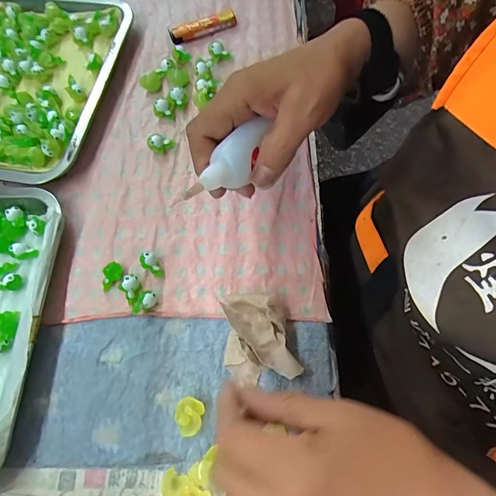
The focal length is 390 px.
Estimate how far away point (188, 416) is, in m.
0.297
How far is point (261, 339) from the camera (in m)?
0.303
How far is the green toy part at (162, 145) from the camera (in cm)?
40.1
